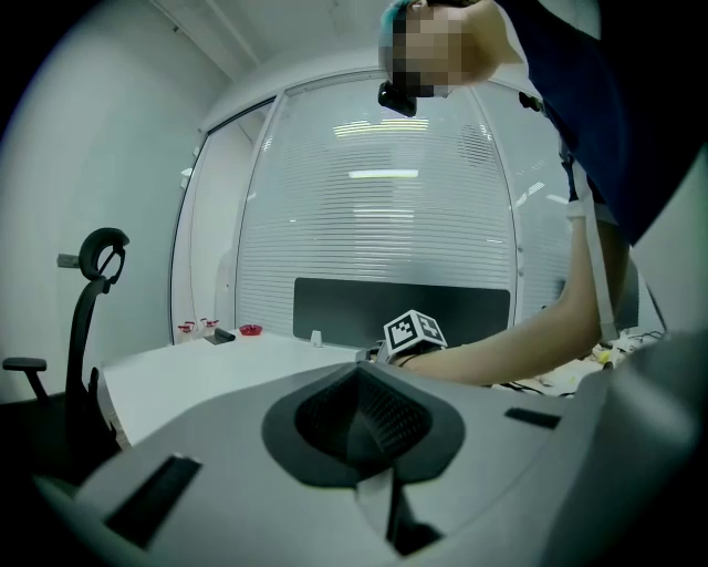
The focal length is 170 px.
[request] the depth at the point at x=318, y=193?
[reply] That's 26.5 in.
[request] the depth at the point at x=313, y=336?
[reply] That's 23.5 in.
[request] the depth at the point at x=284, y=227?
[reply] That's 27.3 in.
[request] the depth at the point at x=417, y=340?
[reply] That's 9.7 in.
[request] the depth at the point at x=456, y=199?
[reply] That's 22.1 in.
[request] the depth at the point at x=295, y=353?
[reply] That's 20.1 in.
